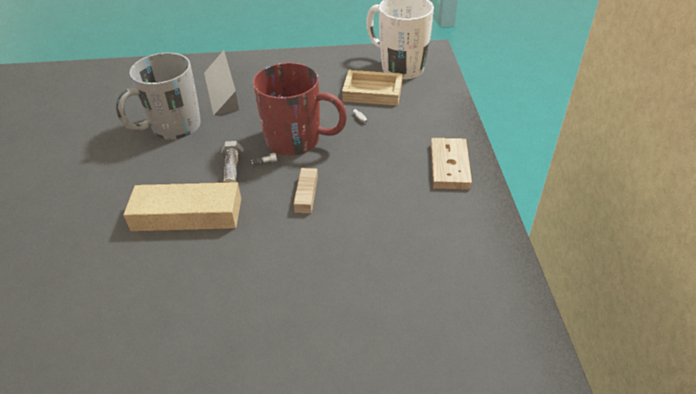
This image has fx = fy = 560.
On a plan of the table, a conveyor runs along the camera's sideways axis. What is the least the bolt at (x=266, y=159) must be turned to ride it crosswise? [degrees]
approx. 72 deg
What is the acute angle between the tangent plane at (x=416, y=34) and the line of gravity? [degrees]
approx. 1 deg
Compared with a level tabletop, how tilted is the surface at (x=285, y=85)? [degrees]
approx. 89 deg
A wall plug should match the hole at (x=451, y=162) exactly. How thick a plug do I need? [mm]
approx. 14 millimetres
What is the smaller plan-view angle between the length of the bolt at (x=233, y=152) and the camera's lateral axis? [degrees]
approx. 85 deg
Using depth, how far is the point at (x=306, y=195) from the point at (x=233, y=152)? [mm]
approx. 129 millimetres
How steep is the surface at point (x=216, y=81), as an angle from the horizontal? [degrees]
approx. 42 deg
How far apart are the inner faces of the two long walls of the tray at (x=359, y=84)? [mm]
approx. 44 millimetres
